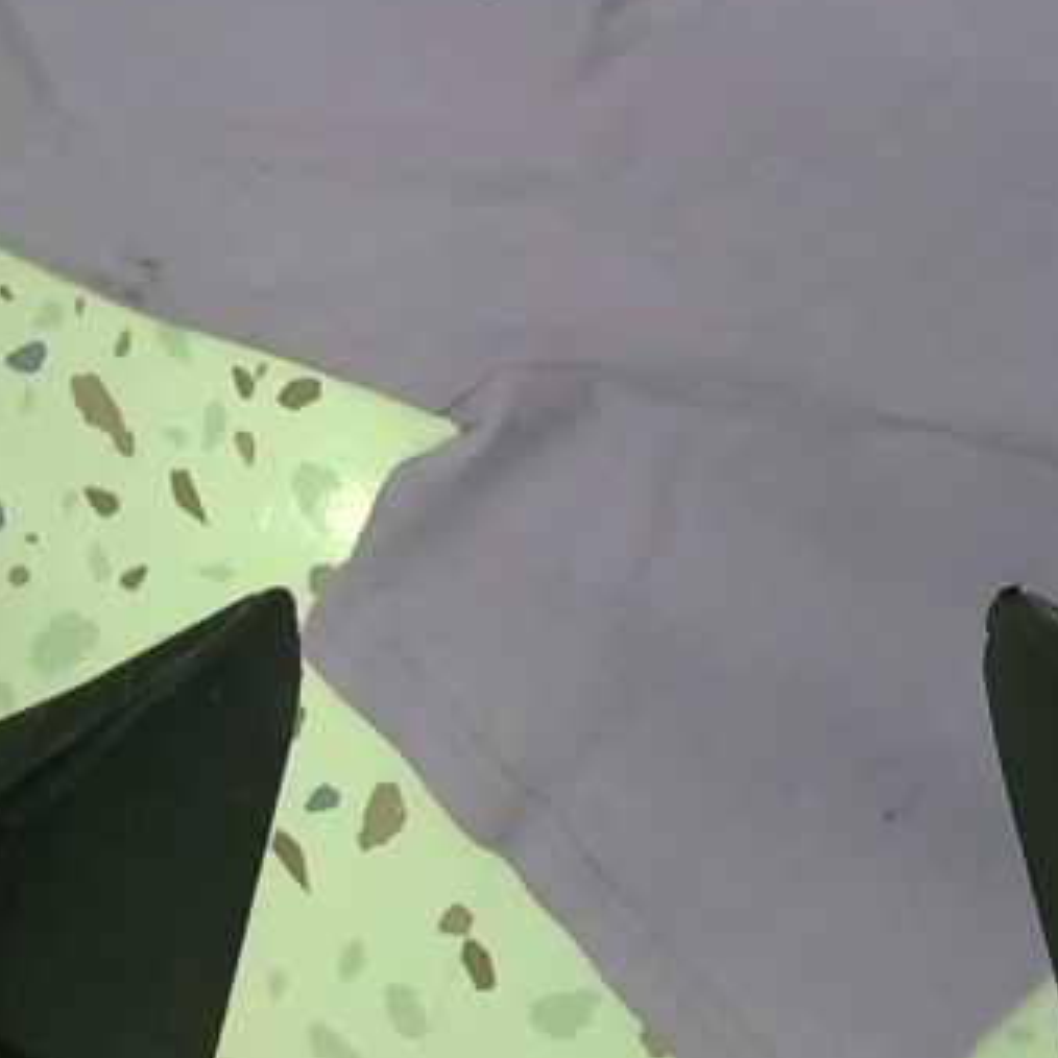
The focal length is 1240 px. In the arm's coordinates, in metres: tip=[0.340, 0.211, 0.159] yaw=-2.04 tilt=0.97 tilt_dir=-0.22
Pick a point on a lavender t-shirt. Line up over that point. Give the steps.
Lavender t-shirt: pixel (915, 161)
Where the gripper would land: (861, 581)
Error right in the picture ≈ 0.014 m
Error up in the picture ≈ 0.096 m
Picture right, in the arm's axes = (cos(yaw), sin(yaw)) = (cos(-2.04), sin(-2.04)) = (-0.452, -0.892)
Picture up, in the arm's axes = (-sin(yaw), cos(yaw)) = (0.892, -0.452)
Move = error right × picture right + error up × picture up = 0.014 × (-0.452, -0.892) + 0.096 × (0.892, -0.452) = (0.079, -0.056) m
Goal = tip + move = (0.340, 0.211) + (0.079, -0.056) = (0.419, 0.155) m
Length of the move = √(0.079² + (-0.056)²) = 0.097 m
Lined up before moving (within 0.02 m)? 0.097 ≥ 0.02, so no
